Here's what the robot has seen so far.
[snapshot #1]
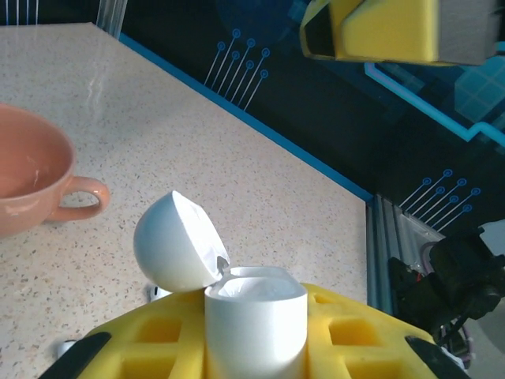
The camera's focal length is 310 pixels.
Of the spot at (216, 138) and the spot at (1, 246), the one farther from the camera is the spot at (216, 138).
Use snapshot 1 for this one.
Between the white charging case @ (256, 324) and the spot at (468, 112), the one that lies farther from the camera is the spot at (468, 112).
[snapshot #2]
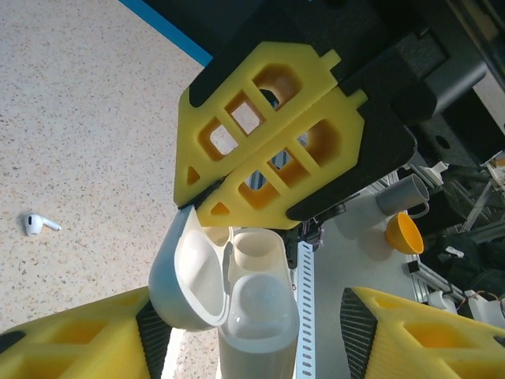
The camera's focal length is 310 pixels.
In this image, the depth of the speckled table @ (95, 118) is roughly 40.6 centimetres.
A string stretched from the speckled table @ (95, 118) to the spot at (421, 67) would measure 42.5 centimetres.
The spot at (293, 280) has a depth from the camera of 50.2 centimetres.
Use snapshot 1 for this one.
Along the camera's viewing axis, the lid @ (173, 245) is 6.0 centimetres out.
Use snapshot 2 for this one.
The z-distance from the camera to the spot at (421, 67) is 6.6 centimetres.
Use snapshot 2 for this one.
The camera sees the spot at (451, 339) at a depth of 6.4 centimetres.
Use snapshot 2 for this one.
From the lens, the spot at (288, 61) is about 7.2 centimetres away.
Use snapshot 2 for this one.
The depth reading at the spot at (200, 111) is 8.4 centimetres.
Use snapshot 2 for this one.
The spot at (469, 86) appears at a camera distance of 6.9 centimetres.
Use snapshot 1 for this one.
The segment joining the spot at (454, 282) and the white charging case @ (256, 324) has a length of 41.0 centimetres.
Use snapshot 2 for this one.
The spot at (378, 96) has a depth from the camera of 7.1 centimetres.
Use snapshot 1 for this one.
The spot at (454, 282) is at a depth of 37.0 centimetres.
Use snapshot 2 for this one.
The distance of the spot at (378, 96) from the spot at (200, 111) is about 4.5 centimetres.
